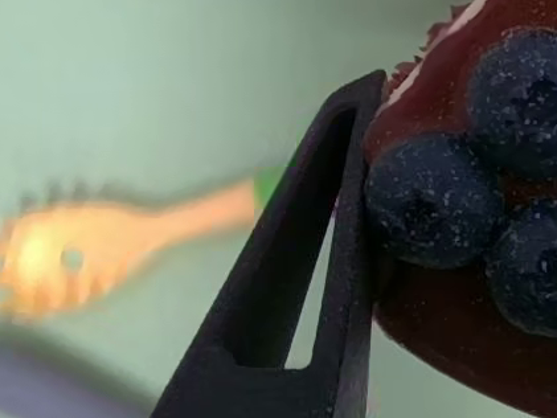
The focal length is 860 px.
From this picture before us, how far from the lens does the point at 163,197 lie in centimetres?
32.8

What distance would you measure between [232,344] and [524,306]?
3.4 cm

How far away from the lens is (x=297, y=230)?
0.356 feet

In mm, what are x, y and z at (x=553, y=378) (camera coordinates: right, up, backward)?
(36, -22, -109)

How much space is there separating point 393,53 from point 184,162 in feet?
0.28

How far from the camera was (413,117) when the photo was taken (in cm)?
10.6

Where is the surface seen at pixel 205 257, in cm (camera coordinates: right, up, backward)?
(-2.4, -1.7, -32.3)

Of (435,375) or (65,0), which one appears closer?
(435,375)

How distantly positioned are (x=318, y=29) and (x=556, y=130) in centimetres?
22.8

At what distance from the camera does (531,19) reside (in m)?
0.10

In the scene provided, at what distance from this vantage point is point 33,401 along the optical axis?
319mm

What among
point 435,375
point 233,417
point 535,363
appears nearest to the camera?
point 233,417

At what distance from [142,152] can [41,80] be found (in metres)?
0.05

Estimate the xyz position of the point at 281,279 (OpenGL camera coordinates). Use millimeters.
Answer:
(1, -8, -104)

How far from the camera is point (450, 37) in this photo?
0.338 ft

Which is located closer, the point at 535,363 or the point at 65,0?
the point at 535,363

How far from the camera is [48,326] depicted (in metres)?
0.34

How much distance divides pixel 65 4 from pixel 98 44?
21 mm

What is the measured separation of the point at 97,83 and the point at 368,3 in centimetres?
10.6

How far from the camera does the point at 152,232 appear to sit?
315 millimetres

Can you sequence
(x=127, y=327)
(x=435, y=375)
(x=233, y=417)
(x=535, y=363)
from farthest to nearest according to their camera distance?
(x=127, y=327) → (x=435, y=375) → (x=535, y=363) → (x=233, y=417)

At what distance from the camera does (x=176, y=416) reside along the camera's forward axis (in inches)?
3.35

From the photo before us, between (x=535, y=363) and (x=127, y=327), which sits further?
(x=127, y=327)
